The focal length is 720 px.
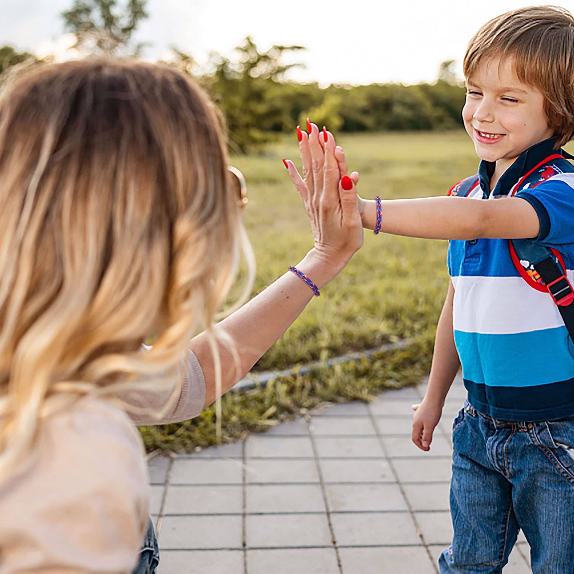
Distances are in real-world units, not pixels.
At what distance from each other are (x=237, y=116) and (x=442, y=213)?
18.8 metres

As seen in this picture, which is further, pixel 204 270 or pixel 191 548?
pixel 191 548

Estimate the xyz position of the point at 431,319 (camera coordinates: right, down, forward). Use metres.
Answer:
(0.94, 0.21, 4.62)

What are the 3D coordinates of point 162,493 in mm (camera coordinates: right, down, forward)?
(-477, 791, 2737)

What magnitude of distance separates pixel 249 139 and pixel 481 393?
18.5m

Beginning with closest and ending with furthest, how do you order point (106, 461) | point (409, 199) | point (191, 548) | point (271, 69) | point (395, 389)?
1. point (106, 461)
2. point (409, 199)
3. point (191, 548)
4. point (395, 389)
5. point (271, 69)

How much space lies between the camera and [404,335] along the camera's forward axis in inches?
173

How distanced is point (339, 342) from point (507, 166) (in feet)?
8.25

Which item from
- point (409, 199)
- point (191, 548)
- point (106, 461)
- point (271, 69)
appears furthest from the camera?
point (271, 69)

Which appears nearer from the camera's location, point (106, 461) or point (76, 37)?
point (106, 461)

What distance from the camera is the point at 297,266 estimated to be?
1.63m

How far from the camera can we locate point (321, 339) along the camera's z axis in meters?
4.18

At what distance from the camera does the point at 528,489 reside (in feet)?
5.21

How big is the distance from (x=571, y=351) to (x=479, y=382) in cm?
22

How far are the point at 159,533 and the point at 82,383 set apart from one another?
174 cm

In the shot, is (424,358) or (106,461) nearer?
(106,461)

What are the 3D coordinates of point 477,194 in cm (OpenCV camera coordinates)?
(47, -23, 175)

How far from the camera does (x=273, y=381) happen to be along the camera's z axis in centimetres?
367

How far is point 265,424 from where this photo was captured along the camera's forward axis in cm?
329

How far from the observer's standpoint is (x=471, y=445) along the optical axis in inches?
67.3

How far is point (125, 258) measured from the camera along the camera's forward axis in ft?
3.09

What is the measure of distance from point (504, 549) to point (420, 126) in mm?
34684

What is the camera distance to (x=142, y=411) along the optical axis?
4.88ft
